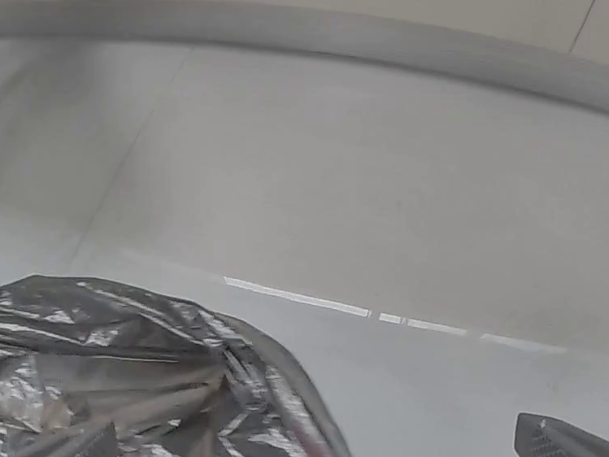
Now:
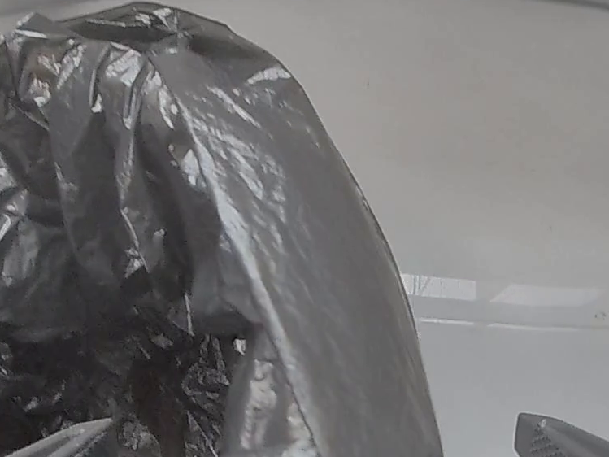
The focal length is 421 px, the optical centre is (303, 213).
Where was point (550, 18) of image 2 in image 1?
[591, 138]
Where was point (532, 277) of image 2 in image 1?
hidden
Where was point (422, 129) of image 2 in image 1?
[447, 270]
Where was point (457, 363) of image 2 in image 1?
out of view
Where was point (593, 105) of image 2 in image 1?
out of view
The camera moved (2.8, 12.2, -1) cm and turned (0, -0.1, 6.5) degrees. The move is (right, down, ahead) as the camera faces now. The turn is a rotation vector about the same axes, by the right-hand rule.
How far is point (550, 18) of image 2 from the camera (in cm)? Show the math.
Match in image 1: (591, 138)
Lens distortion: too large to triangulate
Depth ~ 48.0 cm
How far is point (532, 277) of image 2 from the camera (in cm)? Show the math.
Match in image 1: hidden, so can't triangulate
Depth ~ 31.6 cm
